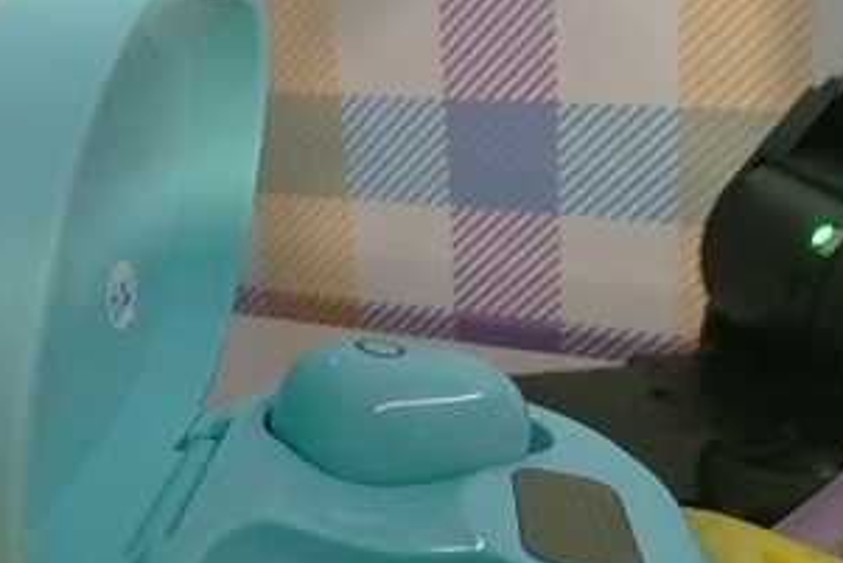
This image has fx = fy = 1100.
(1) Give your best guess for how wide the light blue earbud is.
(A) 1.1 centimetres
(B) 2.2 centimetres
Solution: (A)
(2) In this picture, how far from the camera is the light blue earbud?
(A) 8.3 centimetres
(B) 5.2 centimetres
Solution: (A)
(3) I'm curious how long the light blue earbud is.
(A) 0.9 centimetres
(B) 2.0 centimetres
Solution: (B)
